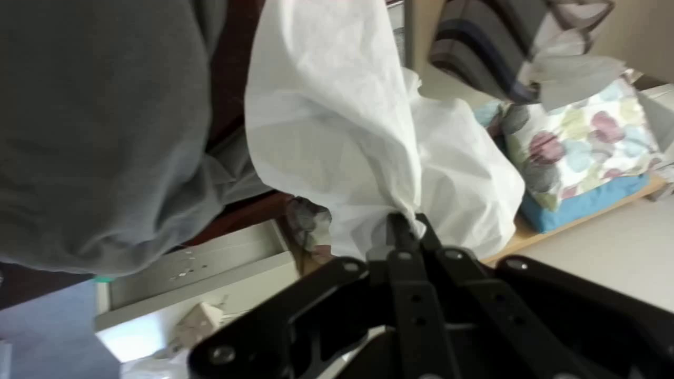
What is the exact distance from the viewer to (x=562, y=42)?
1.313ft

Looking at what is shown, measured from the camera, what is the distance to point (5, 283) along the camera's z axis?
52.8 cm

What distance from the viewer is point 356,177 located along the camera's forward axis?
6.53 inches

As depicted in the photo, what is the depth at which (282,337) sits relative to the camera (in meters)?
0.091

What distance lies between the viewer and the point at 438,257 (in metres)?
0.128

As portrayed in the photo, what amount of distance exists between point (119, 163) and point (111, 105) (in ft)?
0.171

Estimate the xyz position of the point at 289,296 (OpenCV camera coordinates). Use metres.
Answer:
(-0.014, 0.029, 0.106)

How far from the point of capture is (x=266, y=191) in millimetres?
655

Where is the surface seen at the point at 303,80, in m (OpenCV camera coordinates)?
(-0.014, -0.044, 0.153)

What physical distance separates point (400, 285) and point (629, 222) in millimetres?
1556

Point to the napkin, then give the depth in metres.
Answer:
[363, 127], 0.156 metres

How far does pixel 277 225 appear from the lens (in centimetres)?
118.2

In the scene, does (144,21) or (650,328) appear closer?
(650,328)

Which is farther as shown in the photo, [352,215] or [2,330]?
[2,330]

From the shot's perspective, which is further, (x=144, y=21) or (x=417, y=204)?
(x=144, y=21)

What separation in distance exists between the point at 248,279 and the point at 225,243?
0.128 meters

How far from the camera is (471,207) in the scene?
0.541ft

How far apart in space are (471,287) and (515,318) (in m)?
0.014
